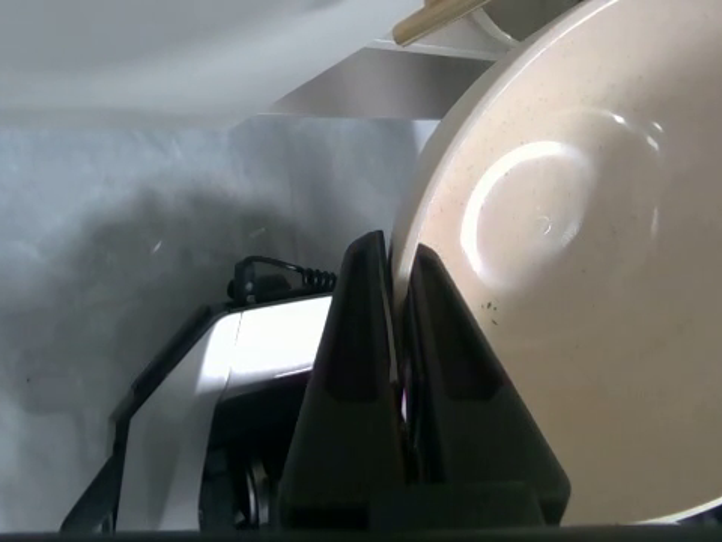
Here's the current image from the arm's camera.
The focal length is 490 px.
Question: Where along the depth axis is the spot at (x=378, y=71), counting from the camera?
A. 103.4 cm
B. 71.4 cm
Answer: B

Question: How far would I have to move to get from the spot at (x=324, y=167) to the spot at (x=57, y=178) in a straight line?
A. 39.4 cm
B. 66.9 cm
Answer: A

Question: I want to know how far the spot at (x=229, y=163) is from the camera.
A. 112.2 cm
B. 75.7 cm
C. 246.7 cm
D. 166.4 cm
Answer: B

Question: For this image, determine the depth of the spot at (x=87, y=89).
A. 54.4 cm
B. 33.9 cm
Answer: B

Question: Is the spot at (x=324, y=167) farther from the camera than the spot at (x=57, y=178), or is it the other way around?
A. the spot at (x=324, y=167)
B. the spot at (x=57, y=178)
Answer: A

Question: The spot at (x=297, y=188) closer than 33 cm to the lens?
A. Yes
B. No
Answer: B

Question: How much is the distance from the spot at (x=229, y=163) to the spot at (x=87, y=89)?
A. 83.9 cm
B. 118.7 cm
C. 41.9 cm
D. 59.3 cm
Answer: C

